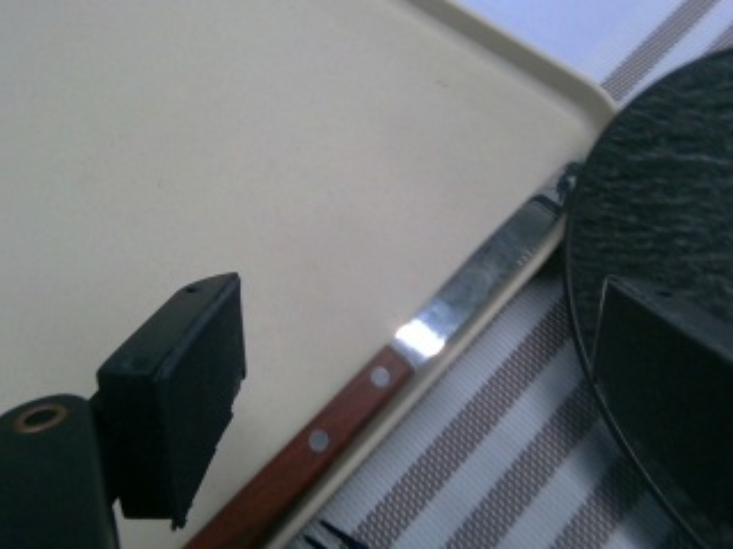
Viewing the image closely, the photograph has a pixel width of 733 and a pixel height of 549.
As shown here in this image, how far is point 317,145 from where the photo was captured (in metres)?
0.210

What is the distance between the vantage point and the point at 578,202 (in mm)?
165

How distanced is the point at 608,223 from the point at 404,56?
11.9cm

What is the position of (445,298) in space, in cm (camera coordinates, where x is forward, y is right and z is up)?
(17.4, 2.8, -0.8)

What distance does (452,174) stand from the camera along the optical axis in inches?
7.84

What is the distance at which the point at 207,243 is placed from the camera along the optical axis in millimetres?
197

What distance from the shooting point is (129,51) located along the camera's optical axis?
239mm

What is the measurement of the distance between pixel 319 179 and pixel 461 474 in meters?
0.123

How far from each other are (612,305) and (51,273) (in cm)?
20.1

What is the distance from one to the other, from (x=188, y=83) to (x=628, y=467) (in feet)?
0.766

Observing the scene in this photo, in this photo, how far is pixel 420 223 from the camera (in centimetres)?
19.3

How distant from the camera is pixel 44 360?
0.603 ft

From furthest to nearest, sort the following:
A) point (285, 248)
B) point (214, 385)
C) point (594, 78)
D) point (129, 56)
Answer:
point (129, 56) > point (594, 78) > point (285, 248) > point (214, 385)

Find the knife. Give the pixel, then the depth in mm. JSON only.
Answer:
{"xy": [408, 344], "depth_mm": 169}

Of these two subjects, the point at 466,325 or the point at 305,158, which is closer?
the point at 466,325

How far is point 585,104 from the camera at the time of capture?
0.655 ft

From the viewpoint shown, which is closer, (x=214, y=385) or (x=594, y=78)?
(x=214, y=385)

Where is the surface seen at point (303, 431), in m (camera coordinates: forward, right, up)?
(0.161, -0.020, -0.051)
